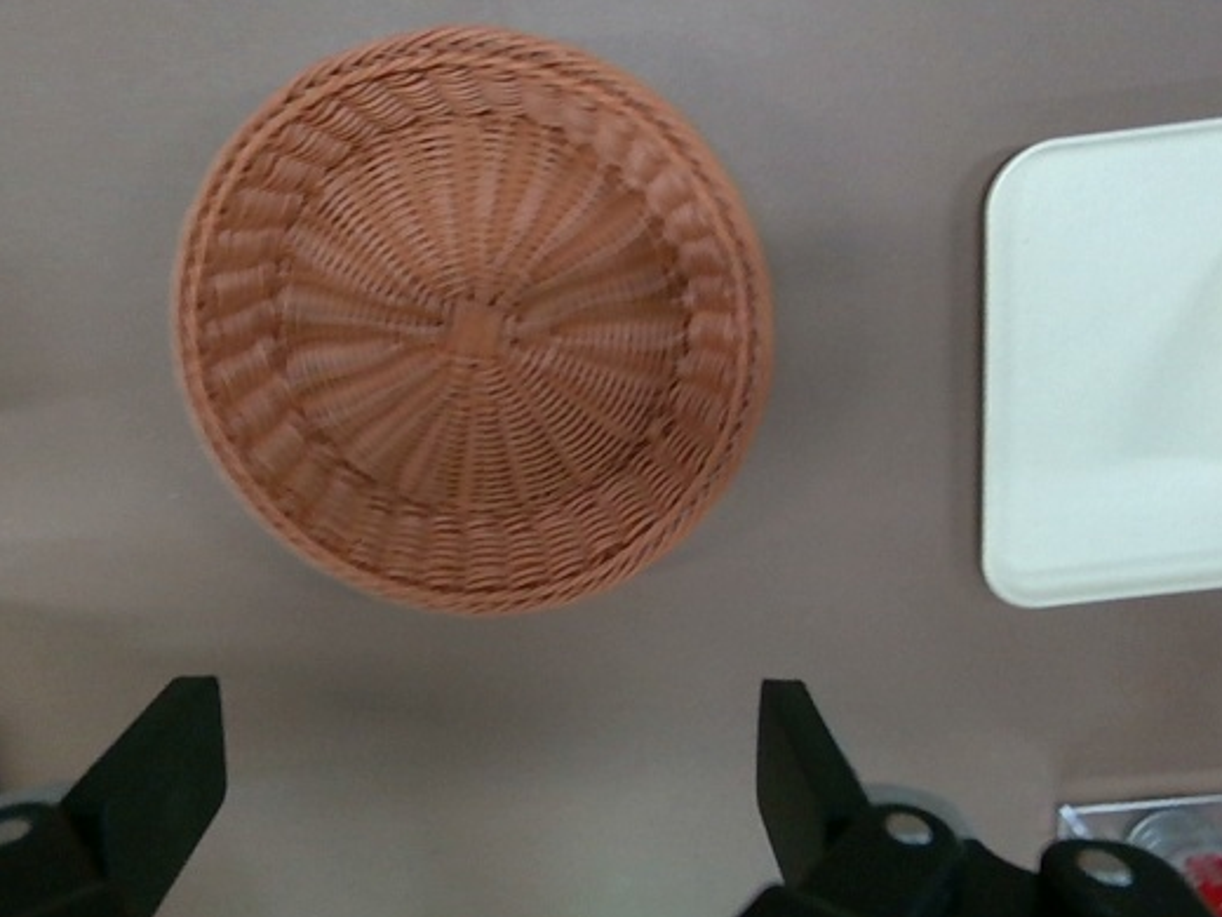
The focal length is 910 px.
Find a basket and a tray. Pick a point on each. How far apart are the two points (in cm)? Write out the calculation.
Basket: at (473, 339), depth ≈ 48.9 cm
Tray: at (1136, 471), depth ≈ 51.4 cm
Offset across the image ≈ 38.0 cm
Depth offset = 51.4 − 48.9 = 2.5 cm
Straight-line distance = √(offset across the image² + depth offset²) = √(38.0² + 2.5²) = 38.1 cm
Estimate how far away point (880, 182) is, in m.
0.471
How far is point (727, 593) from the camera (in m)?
0.543
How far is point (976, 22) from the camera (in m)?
0.447
